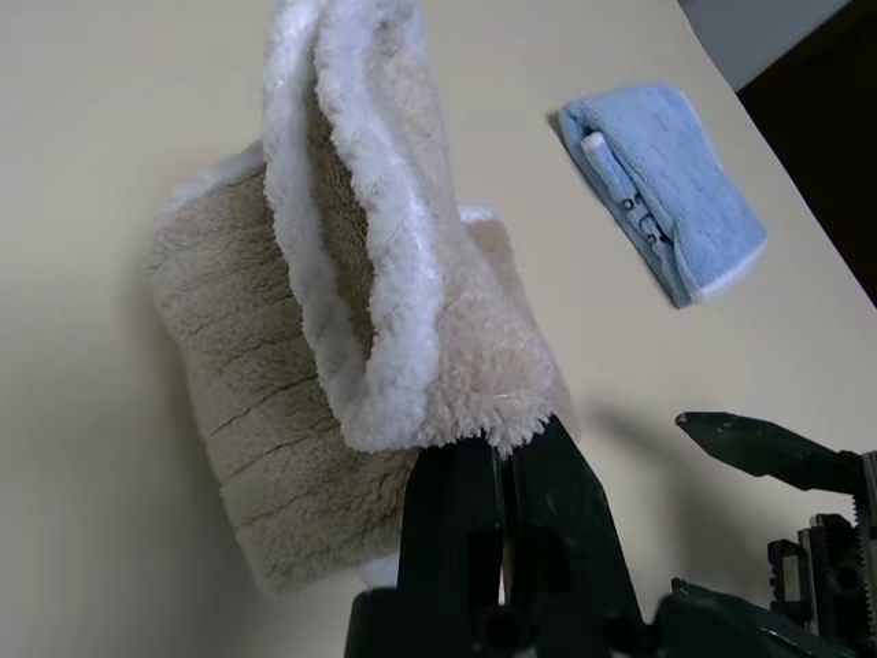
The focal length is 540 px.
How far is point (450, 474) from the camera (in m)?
0.080
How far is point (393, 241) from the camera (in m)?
0.084
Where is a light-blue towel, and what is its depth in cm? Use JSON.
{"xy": [637, 143], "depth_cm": 35.6}
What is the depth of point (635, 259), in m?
0.369
